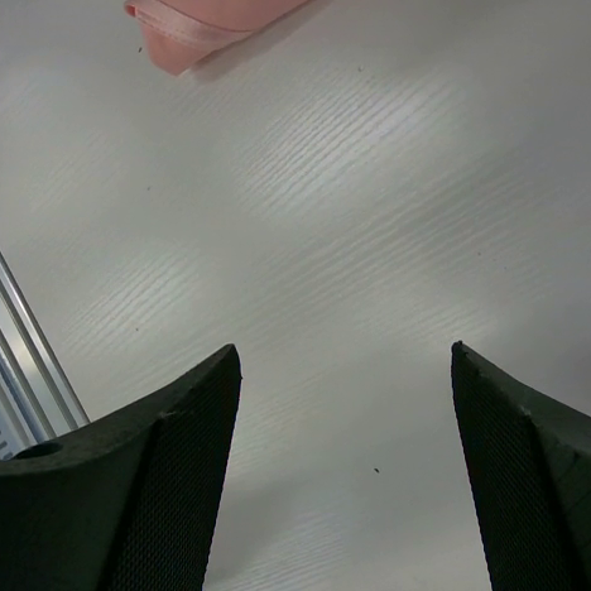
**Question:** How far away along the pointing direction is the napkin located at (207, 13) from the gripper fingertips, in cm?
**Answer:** 17.7 centimeters

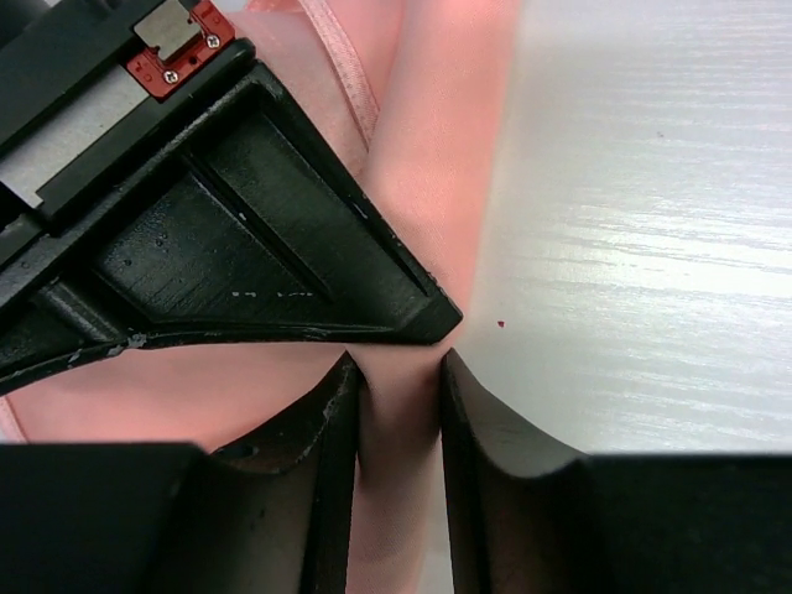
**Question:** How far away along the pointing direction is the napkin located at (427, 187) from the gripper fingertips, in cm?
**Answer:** 3.6 centimeters

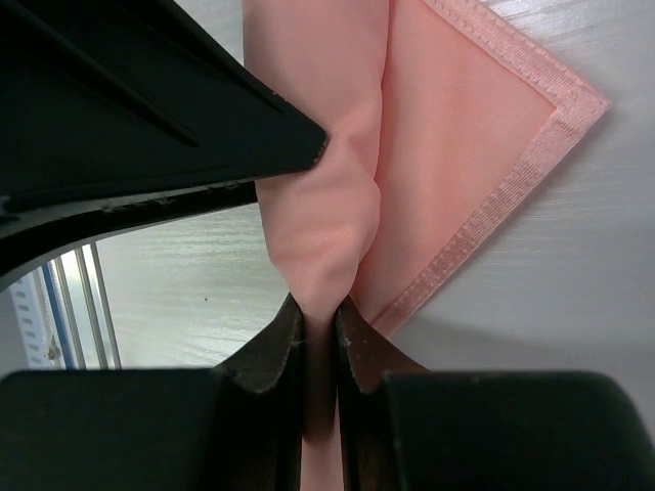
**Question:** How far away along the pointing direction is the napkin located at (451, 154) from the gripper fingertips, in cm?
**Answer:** 1.9 centimeters

